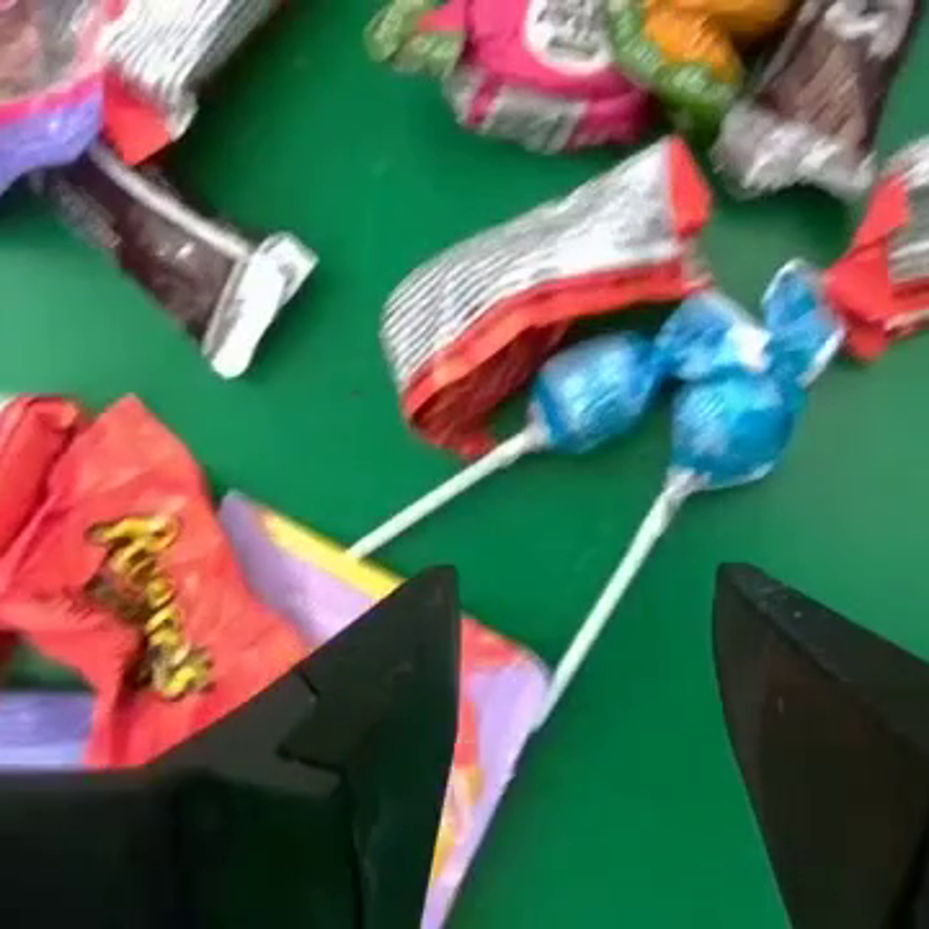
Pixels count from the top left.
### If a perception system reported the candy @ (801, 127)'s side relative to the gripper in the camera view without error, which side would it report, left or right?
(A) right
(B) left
(A) right

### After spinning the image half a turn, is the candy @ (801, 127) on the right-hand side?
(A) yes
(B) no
(B) no

